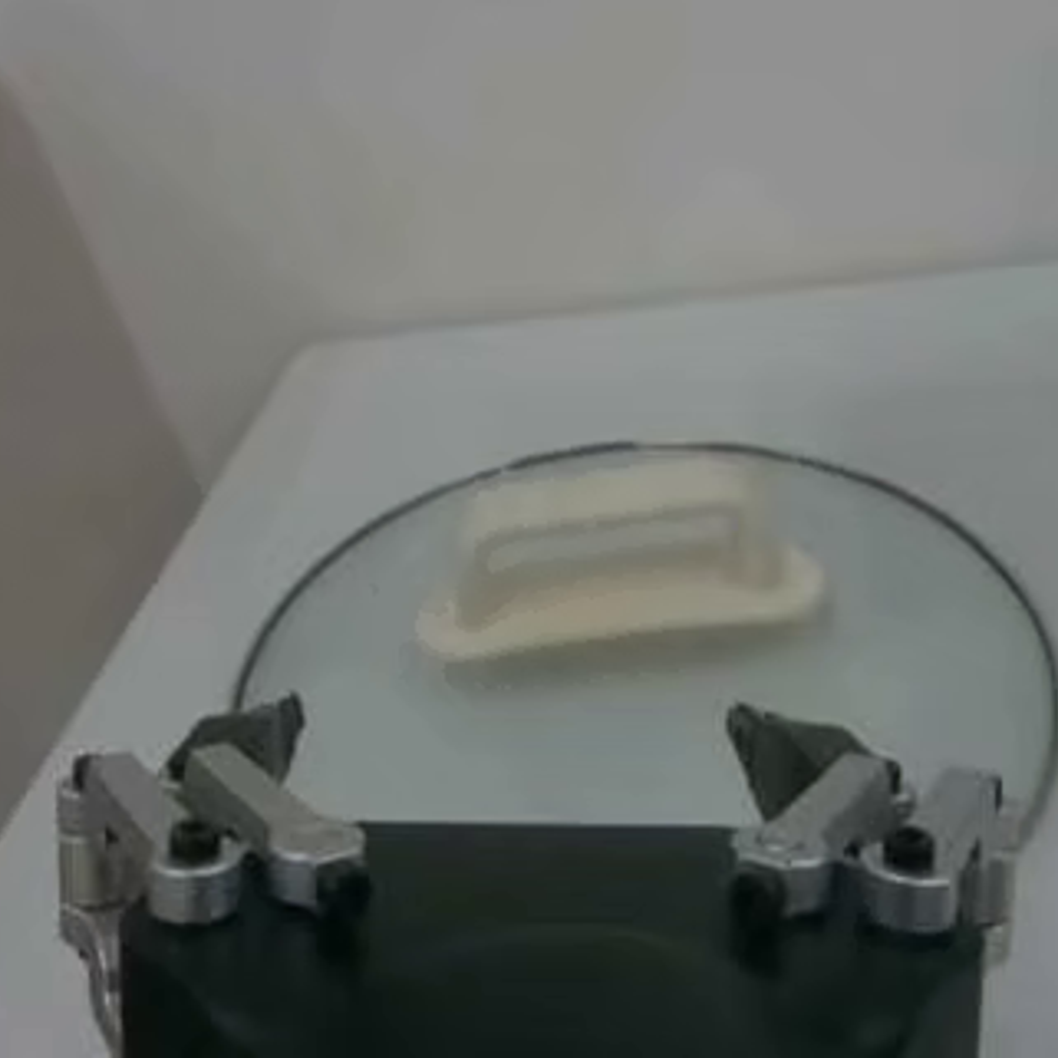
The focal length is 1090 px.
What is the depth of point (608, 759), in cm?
35.1
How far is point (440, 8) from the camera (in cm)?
60.1
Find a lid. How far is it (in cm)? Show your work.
Location: (463, 730)
Edge pixels: (262, 634), (1046, 634)
Apparent size = 1046 - 262 = 784 px
Actual size ≈ 28.9 cm
Distance from the camera = focal length · actual size / apparent size = 1090 · 28.9 / 784 = 40.2 cm
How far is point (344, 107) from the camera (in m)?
0.63
